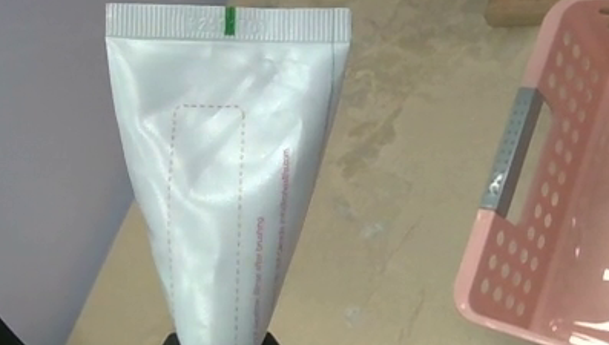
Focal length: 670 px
Estimate depth: the point at (418,289). I need it in centimeters. -> 49.8 centimetres
What's the length of the vector from the point at (418,289) to the point at (545,302)? I need it in centimeters. -> 9.2 centimetres
Guess how far the point at (210,34) is from the lens. I need it in centimeters. -> 13.0 centimetres
depth check: the point at (370,262) beyond the point at (545,302)? Write 1 for yes and 0 for no. -> 1
What is the distance between the camera and the point at (375,236)? I need it in centimeters. -> 53.8 centimetres
What's the depth to the point at (117,204)? I need it in centimeters. -> 77.1 centimetres
Estimate how far from the lens the point at (201,206) is. I need it in centimeters. -> 12.4 centimetres
how far the point at (117,204) from the point at (201,206)
I need it in centimeters. -> 68.0 centimetres
